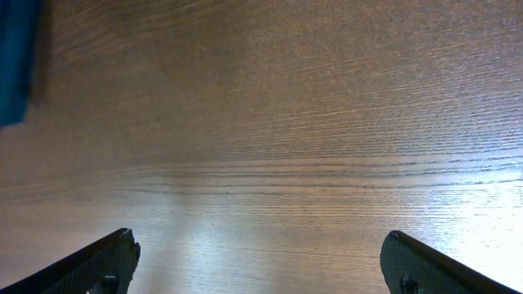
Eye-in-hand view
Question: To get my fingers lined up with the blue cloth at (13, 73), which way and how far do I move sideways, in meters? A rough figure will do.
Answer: 0.29 m to the left

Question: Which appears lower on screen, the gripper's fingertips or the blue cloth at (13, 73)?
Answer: the gripper's fingertips

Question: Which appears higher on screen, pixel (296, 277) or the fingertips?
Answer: the fingertips

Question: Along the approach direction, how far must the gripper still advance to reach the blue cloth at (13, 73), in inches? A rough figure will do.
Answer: approx. 10 in

